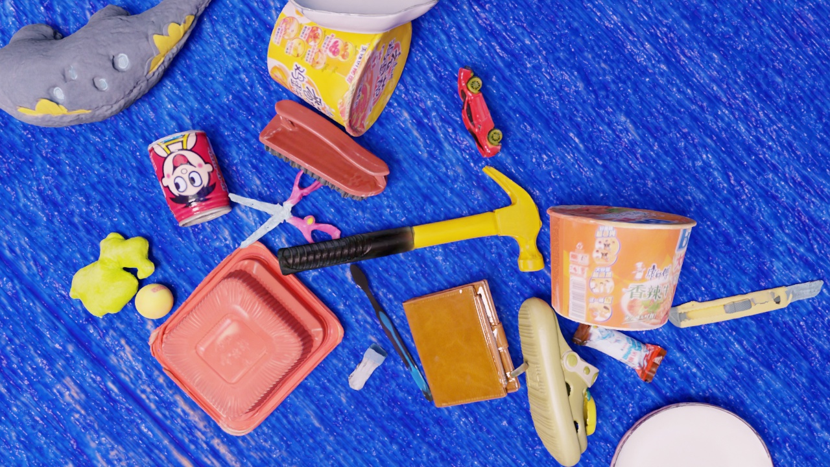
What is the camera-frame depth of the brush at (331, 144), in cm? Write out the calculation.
Edges: (271, 119), (384, 188)
Physical span across the line of sight ≈ 14.6 cm
Apparent span = √((384 − 271)² + (188 − 119)²) = 132 px
Focal length ≈ 600 px
Depth = focal length × physical span ÷ apparent span = 600 × 14.6 ÷ 132 = 66.4 cm
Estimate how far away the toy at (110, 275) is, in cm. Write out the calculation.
Edges: (145, 238), (87, 309)
Physical span across the line of sight ≈ 10.6 cm
Apparent span = √((145 − 87)² + (309 − 238)²) = 92 px
Depth = focal length × physical span ÷ apparent span = 600 × 10.6 ÷ 92 = 69.1 cm
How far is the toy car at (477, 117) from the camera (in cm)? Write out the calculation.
Edges: (460, 68), (493, 156)
Physical span across the line of sight ≈ 10.6 cm
Apparent span = √((493 − 460)² + (156 − 68)²) = 94 px
Depth = focal length × physical span ÷ apparent span = 600 × 10.6 ÷ 94 = 67.7 cm
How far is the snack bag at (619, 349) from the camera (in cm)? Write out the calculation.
Edges: (578, 325), (658, 367)
Physical span across the line of sight ≈ 10.5 cm
Apparent span = √((658 − 578)² + (367 − 325)²) = 90 px
Depth = focal length × physical span ÷ apparent span = 600 × 10.5 ÷ 90 = 70.0 cm
